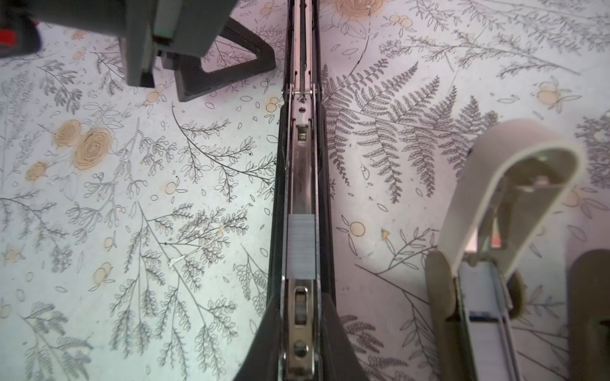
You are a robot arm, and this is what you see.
### How distant is the spot at (x=145, y=245) from the spot at (x=438, y=292), in mm?
176 mm

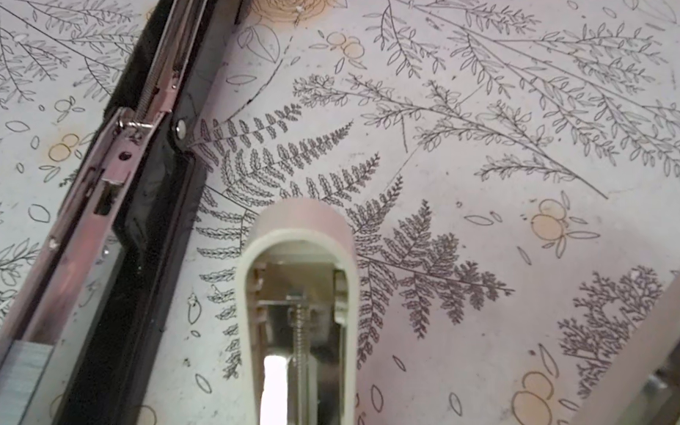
### How distant is the spot at (x=15, y=84) from the spot at (x=390, y=336), in mm?
184 mm

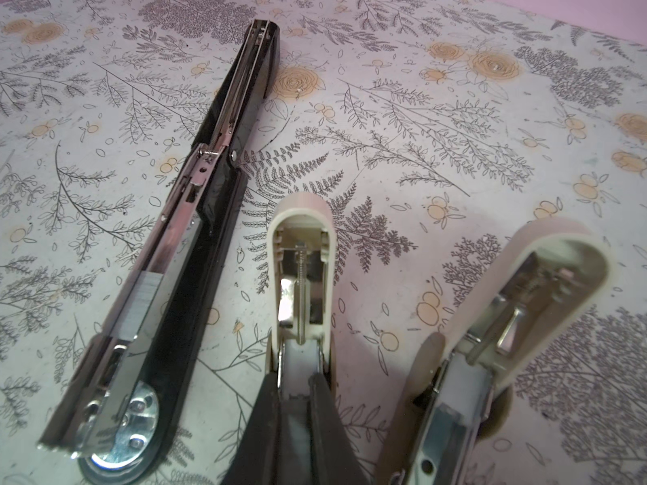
### How distant is the spot at (x=397, y=396) from the spot at (x=359, y=422), in mm?
20 mm

